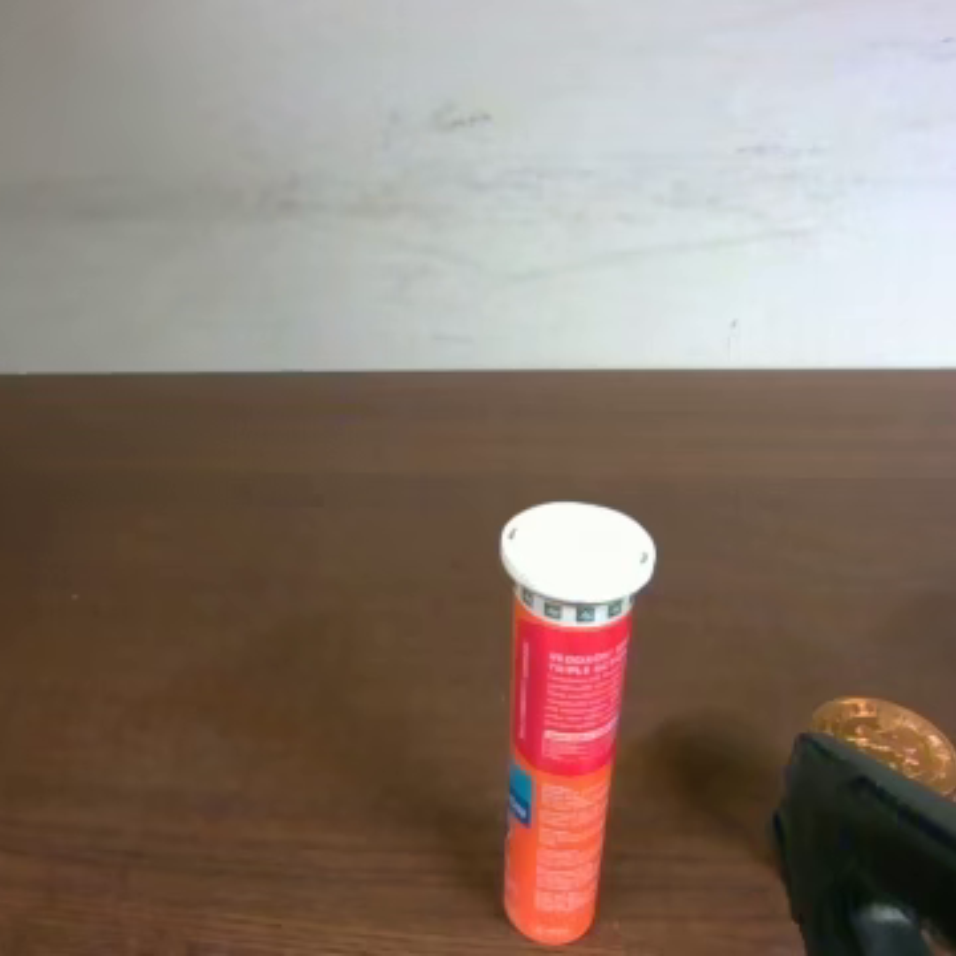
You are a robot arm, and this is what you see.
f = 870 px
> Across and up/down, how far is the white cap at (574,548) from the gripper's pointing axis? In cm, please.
4.5 right, then 2.4 down
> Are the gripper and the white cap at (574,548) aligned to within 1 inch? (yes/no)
no
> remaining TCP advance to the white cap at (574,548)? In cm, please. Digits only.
9.2
